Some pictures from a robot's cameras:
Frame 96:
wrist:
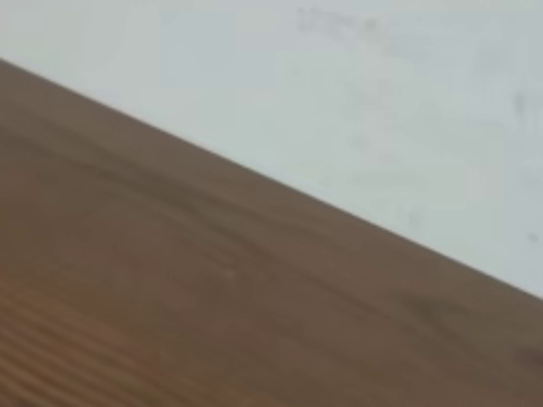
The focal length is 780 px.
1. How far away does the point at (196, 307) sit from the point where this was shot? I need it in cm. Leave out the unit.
45.3
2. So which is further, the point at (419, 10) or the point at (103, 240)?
point at (419, 10)
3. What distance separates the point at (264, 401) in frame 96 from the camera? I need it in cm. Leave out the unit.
39.2
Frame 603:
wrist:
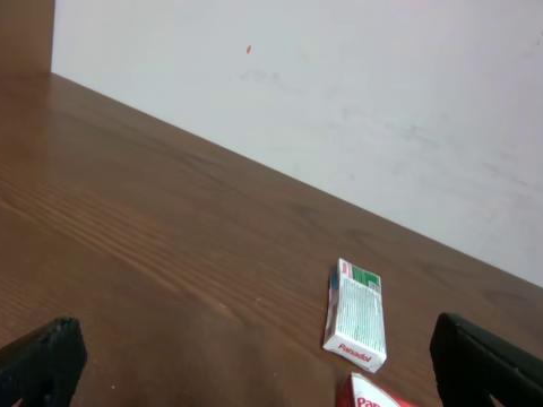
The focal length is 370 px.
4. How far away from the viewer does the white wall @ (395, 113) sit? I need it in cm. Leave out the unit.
55.9
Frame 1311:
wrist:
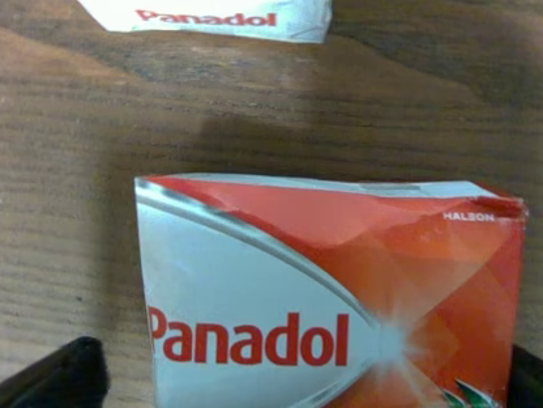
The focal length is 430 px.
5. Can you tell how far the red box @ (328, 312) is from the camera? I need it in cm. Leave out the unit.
7.1
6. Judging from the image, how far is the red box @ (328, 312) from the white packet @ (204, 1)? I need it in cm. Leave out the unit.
6.1
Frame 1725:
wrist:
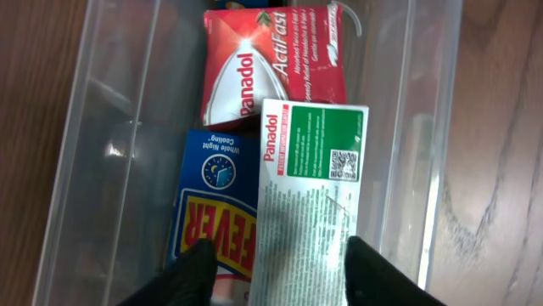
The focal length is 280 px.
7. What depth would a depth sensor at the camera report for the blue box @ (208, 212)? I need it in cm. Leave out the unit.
16.1
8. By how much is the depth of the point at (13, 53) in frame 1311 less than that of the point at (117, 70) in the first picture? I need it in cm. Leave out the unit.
56.7
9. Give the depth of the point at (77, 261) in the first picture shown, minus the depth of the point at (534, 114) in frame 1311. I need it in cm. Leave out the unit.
35.8
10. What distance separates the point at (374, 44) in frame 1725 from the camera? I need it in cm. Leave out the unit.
19.3
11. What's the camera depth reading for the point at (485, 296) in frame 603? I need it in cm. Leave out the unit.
52.4
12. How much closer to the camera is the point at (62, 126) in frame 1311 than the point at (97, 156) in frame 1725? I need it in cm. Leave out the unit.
9.5
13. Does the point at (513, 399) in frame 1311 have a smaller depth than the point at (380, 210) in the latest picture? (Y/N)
Y
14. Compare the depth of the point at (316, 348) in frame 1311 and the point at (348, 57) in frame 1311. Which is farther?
point at (348, 57) in frame 1311
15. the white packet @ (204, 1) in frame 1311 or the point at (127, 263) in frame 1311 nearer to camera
white packet @ (204, 1) in frame 1311
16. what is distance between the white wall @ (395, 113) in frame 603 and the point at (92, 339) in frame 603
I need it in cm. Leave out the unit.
49.3
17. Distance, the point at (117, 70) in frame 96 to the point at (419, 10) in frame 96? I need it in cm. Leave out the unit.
25.7
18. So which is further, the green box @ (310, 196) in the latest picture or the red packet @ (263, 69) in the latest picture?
red packet
